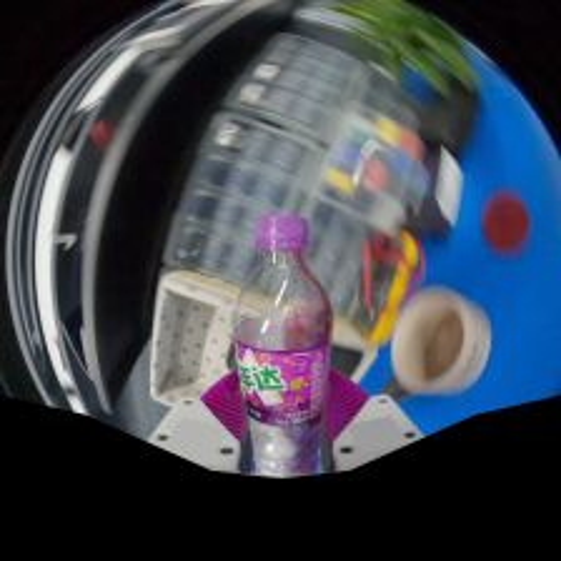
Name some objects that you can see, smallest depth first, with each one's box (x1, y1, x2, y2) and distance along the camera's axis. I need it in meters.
- white mug: [383, 288, 491, 398]; 0.196 m
- white perforated basket: [150, 270, 378, 406]; 0.357 m

